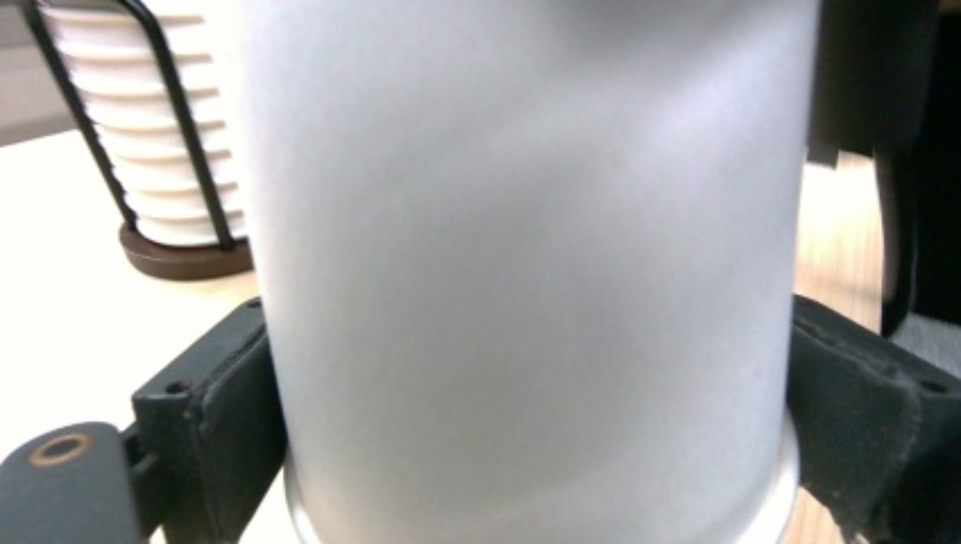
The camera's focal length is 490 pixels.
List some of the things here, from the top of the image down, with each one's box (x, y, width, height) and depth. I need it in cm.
1. stack of white cups: [43, 0, 204, 247]; 19.8 cm
2. black wire cup holder: [18, 0, 234, 279]; 24.3 cm

